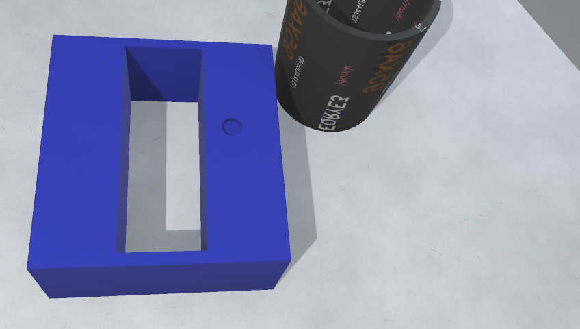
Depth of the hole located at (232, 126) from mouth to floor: 0.3 cm
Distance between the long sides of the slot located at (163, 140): 3.9 cm
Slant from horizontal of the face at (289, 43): 88 degrees
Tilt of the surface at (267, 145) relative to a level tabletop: 0 degrees
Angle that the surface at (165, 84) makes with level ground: 90 degrees
